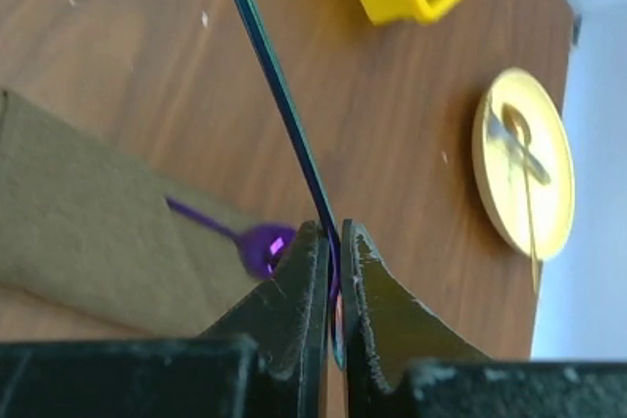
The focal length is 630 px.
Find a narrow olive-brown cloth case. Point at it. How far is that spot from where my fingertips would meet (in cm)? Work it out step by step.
Where the fingertips would meet: pixel (334, 238), depth: about 14.9 cm
Narrow olive-brown cloth case: pixel (34, 208), depth: about 28.5 cm
Ahead = object depth - fingertip depth = 28.5 - 14.9 = 13.6 cm
Right of the fingertips: about -14.0 cm
Down from the fingertips: about 0.3 cm
Straight-line distance = sqrt(ahead^2 + right^2 + down^2) = sqrt(13.6^2 + (-14.0)^2 + 0.3^2) = 19.5 cm
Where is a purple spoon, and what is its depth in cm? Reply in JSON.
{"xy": [262, 244], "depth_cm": 37.9}
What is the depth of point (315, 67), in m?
0.479
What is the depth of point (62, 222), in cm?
29.5
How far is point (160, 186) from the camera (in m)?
0.340
